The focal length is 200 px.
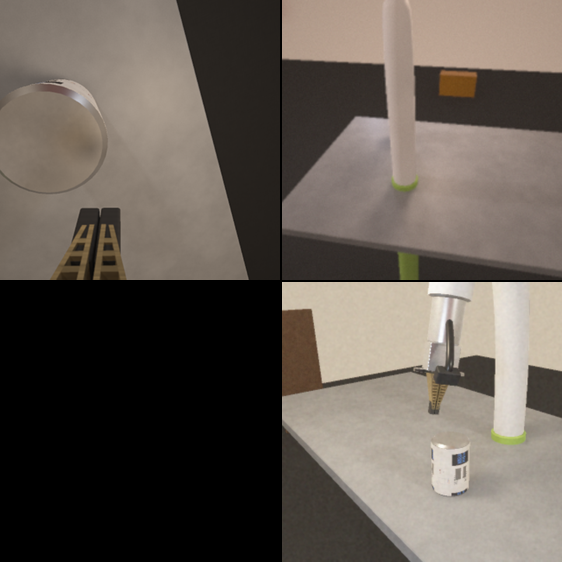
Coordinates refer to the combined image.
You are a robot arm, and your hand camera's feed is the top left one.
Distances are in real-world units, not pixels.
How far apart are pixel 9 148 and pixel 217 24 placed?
135.0cm

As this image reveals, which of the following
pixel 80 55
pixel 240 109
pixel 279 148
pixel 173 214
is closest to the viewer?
pixel 80 55

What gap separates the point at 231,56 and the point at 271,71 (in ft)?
1.062

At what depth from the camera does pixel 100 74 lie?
0.710ft

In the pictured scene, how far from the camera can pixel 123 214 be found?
284mm

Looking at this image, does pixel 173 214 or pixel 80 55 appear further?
pixel 173 214

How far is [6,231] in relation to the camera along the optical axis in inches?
9.60

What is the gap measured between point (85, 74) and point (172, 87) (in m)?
0.104

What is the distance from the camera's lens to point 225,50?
1233 mm

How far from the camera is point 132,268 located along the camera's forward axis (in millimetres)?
322

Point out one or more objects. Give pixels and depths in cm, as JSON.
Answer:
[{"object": "can", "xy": [47, 137], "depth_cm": 11.6}]

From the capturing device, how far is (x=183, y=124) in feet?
0.866

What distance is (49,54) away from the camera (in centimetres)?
19.7

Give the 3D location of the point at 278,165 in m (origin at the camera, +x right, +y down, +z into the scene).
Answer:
(1.070, 0.198, 1.652)

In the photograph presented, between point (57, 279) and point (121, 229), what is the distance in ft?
0.826

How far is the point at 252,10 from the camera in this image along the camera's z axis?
1203mm

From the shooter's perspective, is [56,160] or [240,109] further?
[240,109]

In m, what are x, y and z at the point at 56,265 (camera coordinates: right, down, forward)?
(-0.123, 0.184, 0.281)
